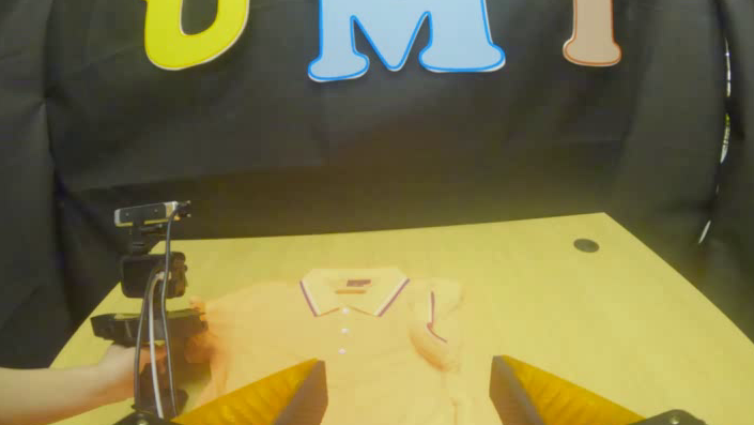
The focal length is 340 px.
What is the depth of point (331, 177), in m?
0.644
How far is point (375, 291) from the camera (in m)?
0.519
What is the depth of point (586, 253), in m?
0.595
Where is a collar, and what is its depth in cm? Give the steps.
Position in the image: (380, 282)
Edges: (304, 293), (400, 291)
Size in the image = sqrt((400 - 304)**2 + (293 - 291)**2) = 96 px
Real size ~ 15.3 cm
Depth = focal length * real size / size in the image = 340 * 15.3 / 96 = 54.2 cm
